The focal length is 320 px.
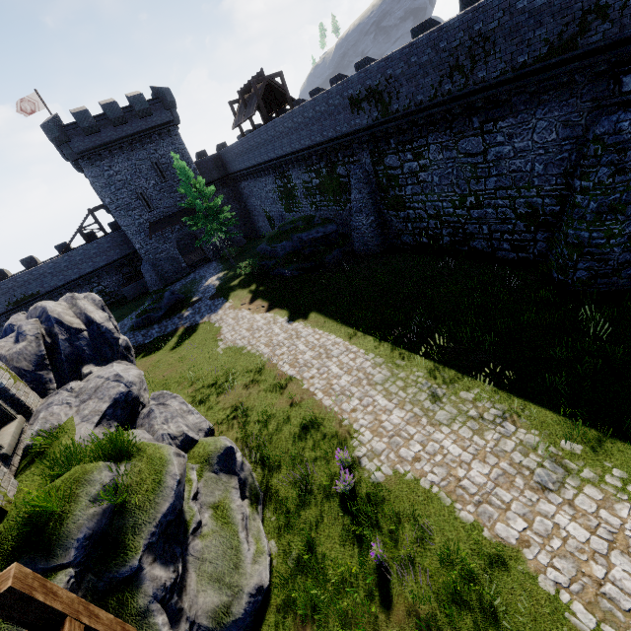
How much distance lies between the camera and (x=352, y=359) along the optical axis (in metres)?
13.3

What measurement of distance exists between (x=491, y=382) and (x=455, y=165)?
1119 centimetres

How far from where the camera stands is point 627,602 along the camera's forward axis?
5.35 m

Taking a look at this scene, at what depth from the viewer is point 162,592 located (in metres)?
5.84

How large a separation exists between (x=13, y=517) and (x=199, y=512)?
3.52m

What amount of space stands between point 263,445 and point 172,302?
19448 millimetres

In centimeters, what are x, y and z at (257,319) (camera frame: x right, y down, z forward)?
(-360, 28, 1969)

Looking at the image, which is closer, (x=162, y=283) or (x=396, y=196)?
(x=396, y=196)

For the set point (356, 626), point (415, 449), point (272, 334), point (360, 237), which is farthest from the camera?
point (360, 237)

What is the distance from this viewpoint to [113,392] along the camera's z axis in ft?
31.1

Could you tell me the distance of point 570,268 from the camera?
12.1 metres

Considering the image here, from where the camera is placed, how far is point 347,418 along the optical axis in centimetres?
1076

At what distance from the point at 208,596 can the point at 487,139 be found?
1828 cm

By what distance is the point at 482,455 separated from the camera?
8.23 meters

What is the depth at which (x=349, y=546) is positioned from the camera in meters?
7.47

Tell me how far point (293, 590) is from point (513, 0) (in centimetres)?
1843

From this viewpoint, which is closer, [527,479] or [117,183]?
[527,479]

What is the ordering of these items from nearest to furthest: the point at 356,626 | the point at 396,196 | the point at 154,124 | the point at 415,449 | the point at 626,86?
the point at 356,626 → the point at 415,449 → the point at 626,86 → the point at 396,196 → the point at 154,124

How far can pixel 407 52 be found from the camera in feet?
46.2

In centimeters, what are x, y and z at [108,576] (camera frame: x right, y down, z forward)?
(-366, 462, 559)

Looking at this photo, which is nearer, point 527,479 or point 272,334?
point 527,479

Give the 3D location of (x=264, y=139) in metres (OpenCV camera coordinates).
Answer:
(-4.44, -15.40, 27.61)

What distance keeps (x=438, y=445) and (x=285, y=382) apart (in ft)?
21.9
